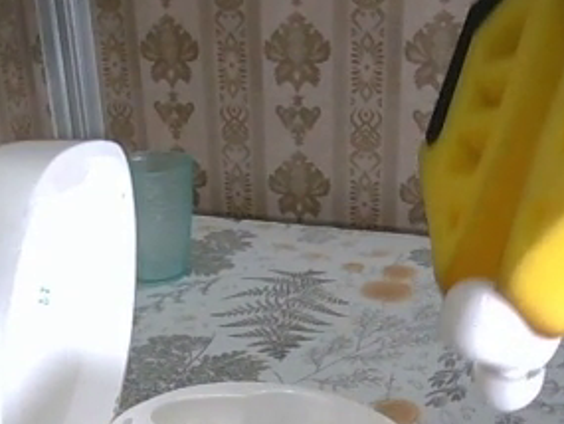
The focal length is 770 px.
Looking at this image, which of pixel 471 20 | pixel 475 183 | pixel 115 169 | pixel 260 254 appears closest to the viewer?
pixel 115 169

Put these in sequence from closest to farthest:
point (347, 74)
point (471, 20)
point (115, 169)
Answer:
1. point (115, 169)
2. point (471, 20)
3. point (347, 74)

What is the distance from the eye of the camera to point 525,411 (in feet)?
1.47

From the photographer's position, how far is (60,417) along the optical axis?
0.09m

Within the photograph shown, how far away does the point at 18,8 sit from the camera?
2.655 feet

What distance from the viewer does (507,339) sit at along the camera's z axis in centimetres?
12.5

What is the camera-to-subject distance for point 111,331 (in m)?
0.11

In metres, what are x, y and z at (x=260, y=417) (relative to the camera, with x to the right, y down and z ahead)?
(-0.003, 0.025, 0.093)

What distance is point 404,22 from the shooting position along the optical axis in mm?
742

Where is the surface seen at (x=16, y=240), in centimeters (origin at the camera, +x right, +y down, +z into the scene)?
(-2.1, 0.2, 6.0)

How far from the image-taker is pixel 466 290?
12.9 centimetres

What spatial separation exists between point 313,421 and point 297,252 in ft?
2.00

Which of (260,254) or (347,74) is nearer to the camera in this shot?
(260,254)

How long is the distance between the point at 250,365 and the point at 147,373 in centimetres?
6.8

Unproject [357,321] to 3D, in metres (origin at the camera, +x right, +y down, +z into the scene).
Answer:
(0.055, 0.081, 0.564)

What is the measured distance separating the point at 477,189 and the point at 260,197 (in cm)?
71.0

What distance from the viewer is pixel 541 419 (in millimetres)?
438

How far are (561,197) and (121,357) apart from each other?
7.0cm

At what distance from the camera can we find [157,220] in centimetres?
61.9

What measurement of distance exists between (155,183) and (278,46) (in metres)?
0.25

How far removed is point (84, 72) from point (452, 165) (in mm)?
766

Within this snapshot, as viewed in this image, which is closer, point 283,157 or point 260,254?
point 260,254
